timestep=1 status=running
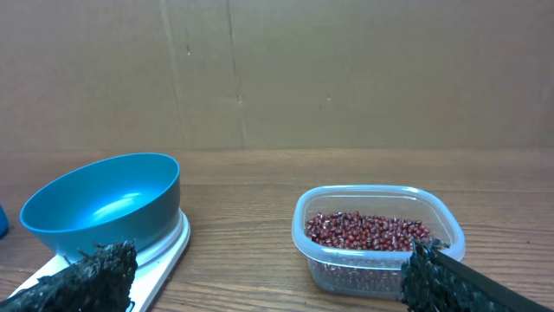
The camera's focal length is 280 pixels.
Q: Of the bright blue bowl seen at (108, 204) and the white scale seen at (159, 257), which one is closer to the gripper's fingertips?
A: the white scale
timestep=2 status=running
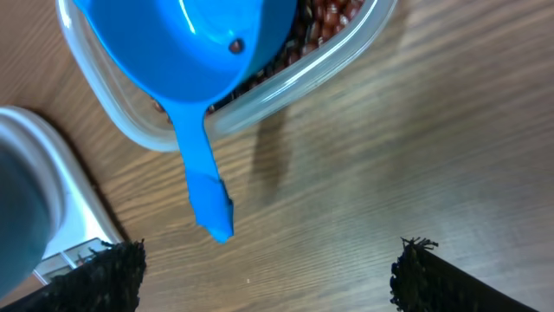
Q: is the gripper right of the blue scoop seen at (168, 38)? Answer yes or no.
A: yes
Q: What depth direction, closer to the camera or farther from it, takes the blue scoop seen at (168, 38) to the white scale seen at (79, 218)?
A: farther
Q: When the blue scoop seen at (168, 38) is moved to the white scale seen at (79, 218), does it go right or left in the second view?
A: left
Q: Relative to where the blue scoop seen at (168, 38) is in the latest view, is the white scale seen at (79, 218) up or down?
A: down
